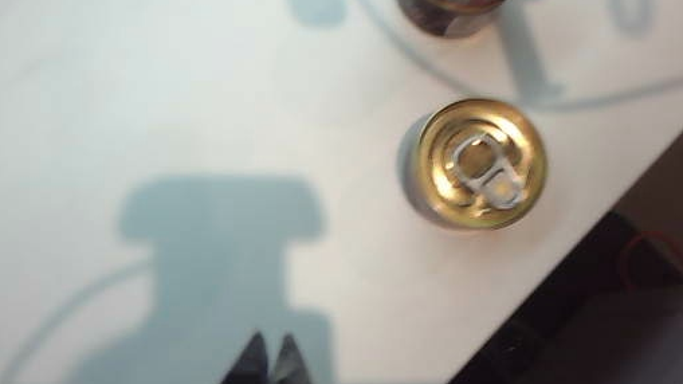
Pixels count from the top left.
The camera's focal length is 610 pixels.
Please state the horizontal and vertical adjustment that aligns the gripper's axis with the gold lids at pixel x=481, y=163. 0.070 meters right; 0.060 meters down
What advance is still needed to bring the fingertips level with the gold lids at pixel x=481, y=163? ~0.146 meters
